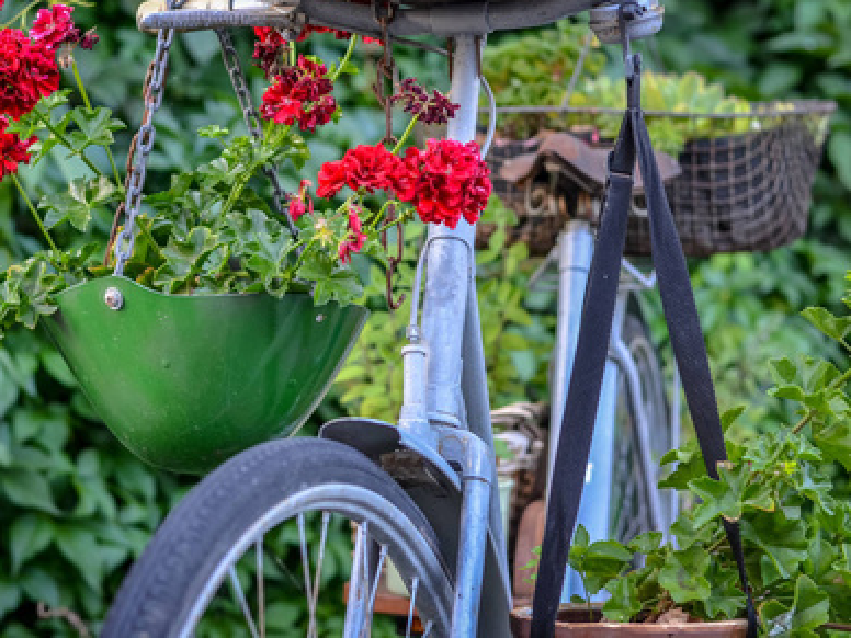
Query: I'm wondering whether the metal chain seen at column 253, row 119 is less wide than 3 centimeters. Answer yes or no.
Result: yes
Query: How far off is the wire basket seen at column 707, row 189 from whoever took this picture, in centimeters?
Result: 216
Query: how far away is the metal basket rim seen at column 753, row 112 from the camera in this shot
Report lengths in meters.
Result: 2.12
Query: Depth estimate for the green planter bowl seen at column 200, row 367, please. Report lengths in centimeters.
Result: 137
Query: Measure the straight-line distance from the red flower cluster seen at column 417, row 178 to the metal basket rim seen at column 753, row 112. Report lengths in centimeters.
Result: 87
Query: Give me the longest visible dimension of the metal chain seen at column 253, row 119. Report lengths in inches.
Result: 7
